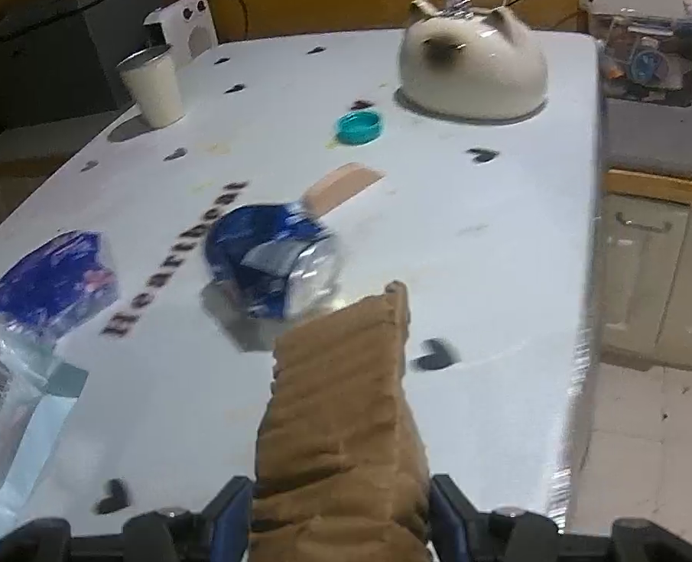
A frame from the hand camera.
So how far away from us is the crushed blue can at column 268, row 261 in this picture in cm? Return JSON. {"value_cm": 39}
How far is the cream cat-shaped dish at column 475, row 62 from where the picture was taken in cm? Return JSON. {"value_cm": 56}
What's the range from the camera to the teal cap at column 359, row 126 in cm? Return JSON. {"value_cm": 62}
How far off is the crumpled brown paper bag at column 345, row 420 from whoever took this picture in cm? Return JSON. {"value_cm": 12}
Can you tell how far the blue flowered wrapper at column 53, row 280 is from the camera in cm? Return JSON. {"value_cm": 43}
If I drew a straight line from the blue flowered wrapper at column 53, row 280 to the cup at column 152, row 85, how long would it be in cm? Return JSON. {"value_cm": 40}
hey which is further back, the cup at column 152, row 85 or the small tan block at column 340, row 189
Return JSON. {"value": "cup"}
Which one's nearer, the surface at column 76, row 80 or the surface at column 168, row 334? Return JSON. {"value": "surface at column 168, row 334"}
